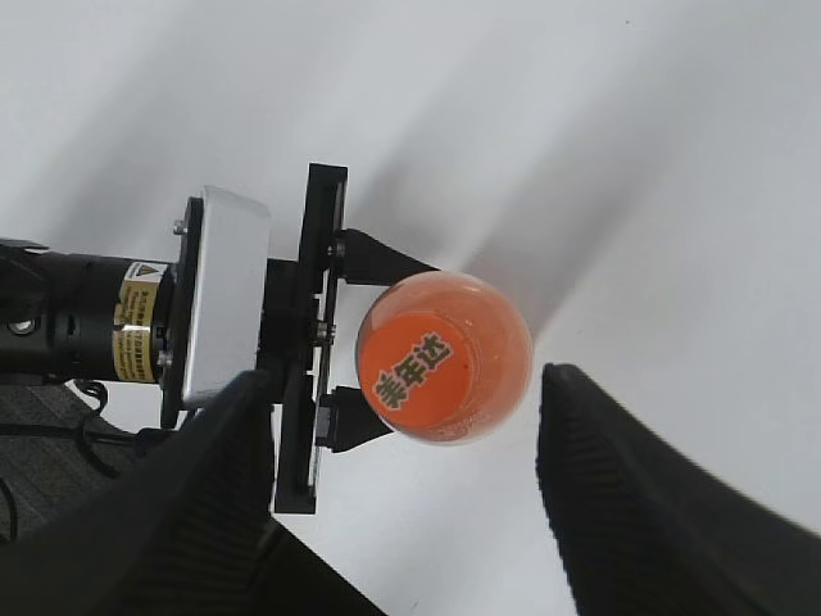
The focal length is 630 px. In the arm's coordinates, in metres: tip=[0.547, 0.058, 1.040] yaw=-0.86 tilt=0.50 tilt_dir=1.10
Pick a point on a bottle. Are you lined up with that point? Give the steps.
Bottle: pixel (443, 343)
Going straight down, the gripper lands at: (436, 389)
Error right in the picture ≈ 0.001 m
Error up in the picture ≈ 0.011 m
Picture right, in the arm's axes = (cos(yaw), sin(yaw)) = (cos(-0.86), sin(-0.86)) = (0.652, -0.758)
Picture up, in the arm's axes = (-sin(yaw), cos(yaw)) = (0.758, 0.652)
Move = error right * picture right + error up * picture up = 0.001 * (0.652, -0.758) + 0.011 * (0.758, 0.652) = (0.009, 0.006) m
Goal = tip + move = (0.547, 0.058) + (0.009, 0.006) = (0.556, 0.064) m
Length of the move = sqrt(0.009^2 + 0.006^2) = 0.011 m
Lined up (within 0.02 m)? 0.011 < 0.02, so yes
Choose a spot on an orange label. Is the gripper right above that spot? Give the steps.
Orange label: pixel (417, 358)
Going straight down, the gripper lands at: (436, 389)
Error right in the picture ≈ -0.006 m
Error up in the picture ≈ 0.007 m
Picture right, in the arm's axes = (cos(yaw), sin(yaw)) = (cos(-0.86), sin(-0.86)) = (0.652, -0.758)
Picture up, in the arm's axes = (-sin(yaw), cos(yaw)) = (0.758, 0.652)
Move = error right * picture right + error up * picture up = -0.006 * (0.652, -0.758) + 0.007 * (0.758, 0.652) = (0.001, 0.009) m
Goal = tip + move = (0.547, 0.058) + (0.001, 0.009) = (0.548, 0.067) m
Length of the move = sqrt(0.001^2 + 0.009^2) = 0.009 m
Lined up (within 0.02 m)? 0.009 < 0.02, so yes
